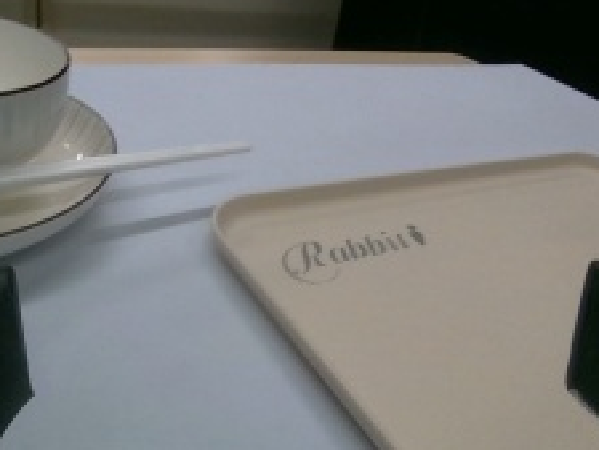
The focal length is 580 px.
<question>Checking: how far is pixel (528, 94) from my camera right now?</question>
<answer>66.8 cm</answer>
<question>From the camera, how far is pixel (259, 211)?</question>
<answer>32.2 cm</answer>
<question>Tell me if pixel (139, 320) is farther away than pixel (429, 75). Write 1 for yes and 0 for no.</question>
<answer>0</answer>
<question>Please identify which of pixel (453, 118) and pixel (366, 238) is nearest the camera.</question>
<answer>Pixel (366, 238)</answer>
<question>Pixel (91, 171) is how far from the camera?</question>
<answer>25.7 cm</answer>
